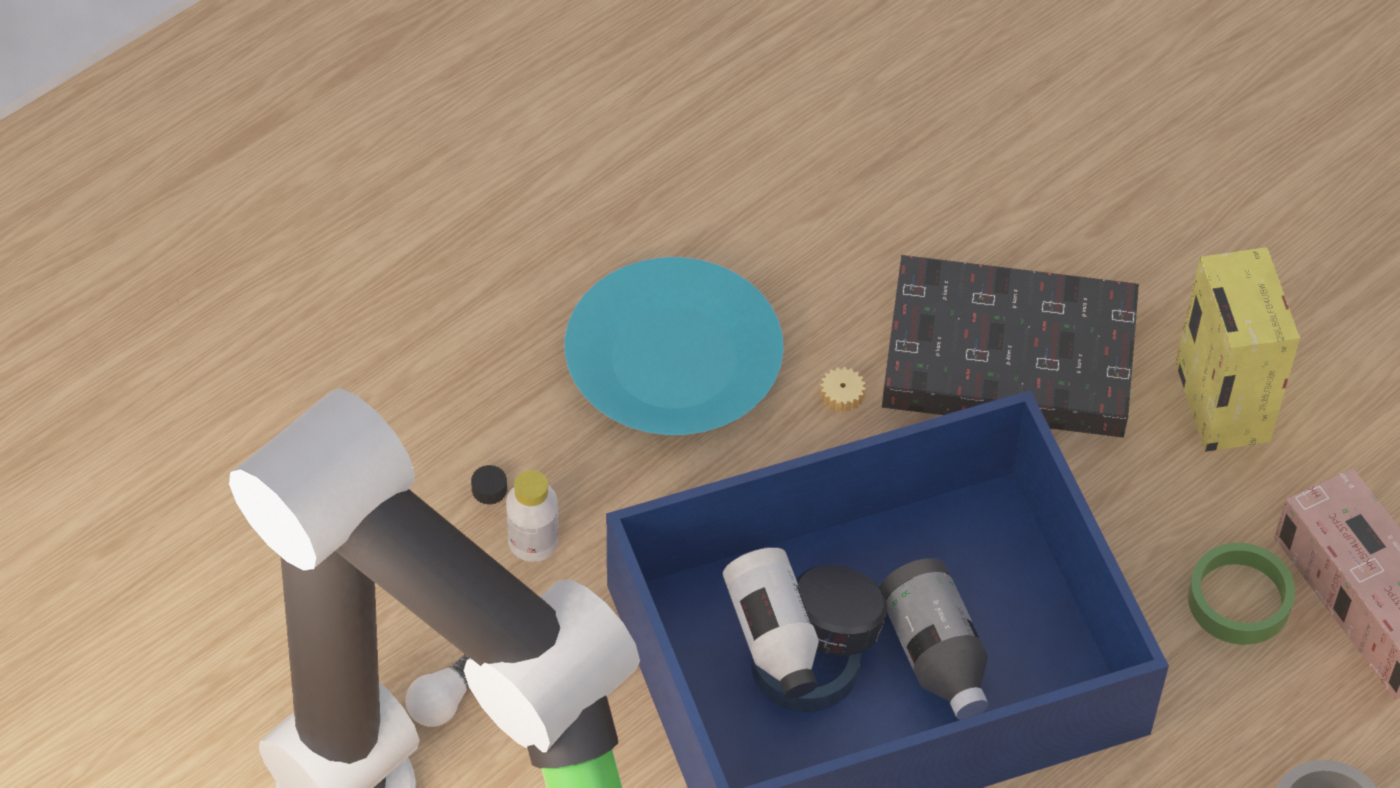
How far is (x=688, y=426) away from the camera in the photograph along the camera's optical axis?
10.003 ft

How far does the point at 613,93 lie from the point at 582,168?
0.329 feet

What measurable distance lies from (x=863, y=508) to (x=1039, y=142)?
19.00 inches

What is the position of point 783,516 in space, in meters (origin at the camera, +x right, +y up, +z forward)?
(0.075, -0.110, 2.964)

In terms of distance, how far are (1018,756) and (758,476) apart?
33.1 centimetres

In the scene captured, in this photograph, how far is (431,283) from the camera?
10.373 feet

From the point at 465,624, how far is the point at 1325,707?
0.872 m

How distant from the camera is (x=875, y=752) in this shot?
9.003 feet

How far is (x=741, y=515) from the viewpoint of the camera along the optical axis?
9.637 ft

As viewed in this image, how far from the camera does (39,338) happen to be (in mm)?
3117

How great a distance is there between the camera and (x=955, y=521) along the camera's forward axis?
3014 mm

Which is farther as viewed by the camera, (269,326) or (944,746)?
(269,326)

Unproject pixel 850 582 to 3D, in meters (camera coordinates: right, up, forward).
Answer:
(0.132, -0.166, 2.910)

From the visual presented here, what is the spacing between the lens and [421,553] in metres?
2.403

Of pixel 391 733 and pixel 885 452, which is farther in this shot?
pixel 885 452

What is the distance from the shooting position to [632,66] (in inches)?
130.72

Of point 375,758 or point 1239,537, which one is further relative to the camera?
point 1239,537
